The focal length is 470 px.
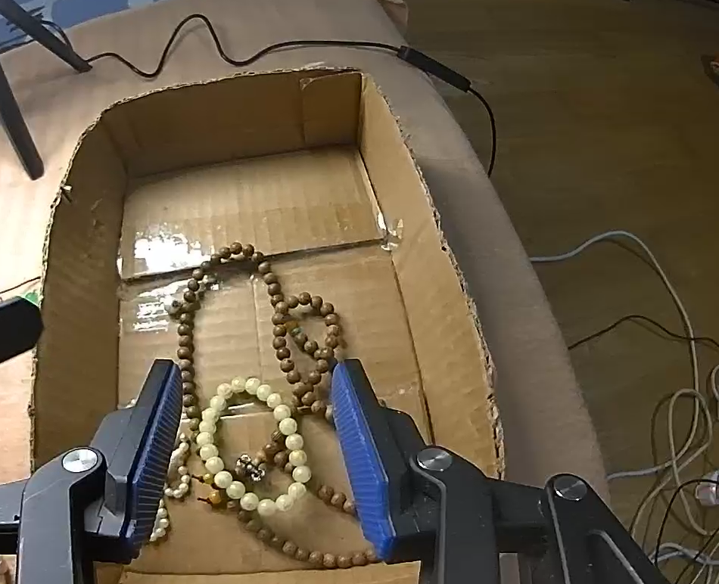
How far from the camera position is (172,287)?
9.44 inches

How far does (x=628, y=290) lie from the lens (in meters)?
0.636

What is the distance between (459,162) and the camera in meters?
0.314

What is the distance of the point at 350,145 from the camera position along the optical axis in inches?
11.37

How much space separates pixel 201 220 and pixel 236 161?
50 millimetres

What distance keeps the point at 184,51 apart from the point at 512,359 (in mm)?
355

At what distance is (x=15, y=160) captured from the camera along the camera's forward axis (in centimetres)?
29.0

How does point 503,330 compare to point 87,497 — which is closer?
point 87,497

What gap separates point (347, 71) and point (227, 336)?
0.526 feet

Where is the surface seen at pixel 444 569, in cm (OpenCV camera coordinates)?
(1.4, 4.0, 5.9)

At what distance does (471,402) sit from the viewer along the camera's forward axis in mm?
178

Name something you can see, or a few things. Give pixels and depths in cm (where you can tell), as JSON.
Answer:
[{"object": "cream bead bracelet", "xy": [259, 445]}, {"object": "open cardboard box", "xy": [85, 234], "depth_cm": 21.4}, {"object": "long brown bead necklace", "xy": [288, 316]}]

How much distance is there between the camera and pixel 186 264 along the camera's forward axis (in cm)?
24.4

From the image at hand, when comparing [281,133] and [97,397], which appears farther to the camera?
[281,133]

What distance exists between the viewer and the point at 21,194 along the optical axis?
0.274 m

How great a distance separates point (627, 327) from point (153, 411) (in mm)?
683

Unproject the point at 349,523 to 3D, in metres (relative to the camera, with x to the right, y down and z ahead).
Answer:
(0.000, 0.104, 0.193)
